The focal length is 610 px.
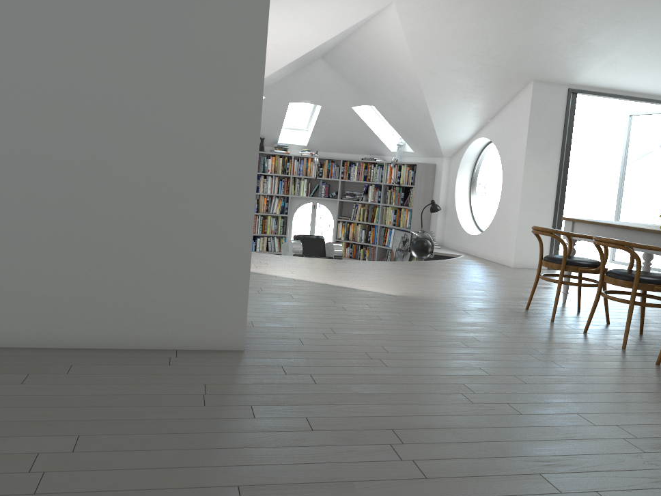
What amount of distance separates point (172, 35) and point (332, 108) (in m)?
7.72

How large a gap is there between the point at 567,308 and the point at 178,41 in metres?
4.08

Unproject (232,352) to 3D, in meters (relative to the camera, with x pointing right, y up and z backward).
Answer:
(-0.53, -0.57, -3.30)

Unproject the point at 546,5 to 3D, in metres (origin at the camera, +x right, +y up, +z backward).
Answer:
(2.29, 2.57, -6.36)

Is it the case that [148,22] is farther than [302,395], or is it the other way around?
[148,22]

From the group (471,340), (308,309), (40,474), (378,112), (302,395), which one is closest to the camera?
(40,474)

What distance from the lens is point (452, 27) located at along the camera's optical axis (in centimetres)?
669

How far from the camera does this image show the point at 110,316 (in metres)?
3.16

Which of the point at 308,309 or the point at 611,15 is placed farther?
the point at 611,15

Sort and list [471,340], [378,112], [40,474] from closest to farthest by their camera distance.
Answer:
1. [40,474]
2. [471,340]
3. [378,112]

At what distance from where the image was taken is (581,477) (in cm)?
219

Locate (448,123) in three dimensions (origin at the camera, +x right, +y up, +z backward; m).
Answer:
(1.73, 1.83, -8.87)

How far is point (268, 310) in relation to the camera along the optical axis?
4372 mm

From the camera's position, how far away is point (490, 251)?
8.64m

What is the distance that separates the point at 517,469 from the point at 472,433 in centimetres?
30

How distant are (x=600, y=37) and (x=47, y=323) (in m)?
6.59

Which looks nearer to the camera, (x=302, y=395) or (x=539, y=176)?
(x=302, y=395)

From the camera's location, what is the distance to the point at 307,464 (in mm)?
2105

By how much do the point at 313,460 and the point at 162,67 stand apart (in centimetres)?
206

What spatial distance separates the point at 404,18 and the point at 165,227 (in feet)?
14.6

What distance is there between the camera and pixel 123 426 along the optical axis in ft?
7.47

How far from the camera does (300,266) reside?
21.7ft

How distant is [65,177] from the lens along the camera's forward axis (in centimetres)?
302
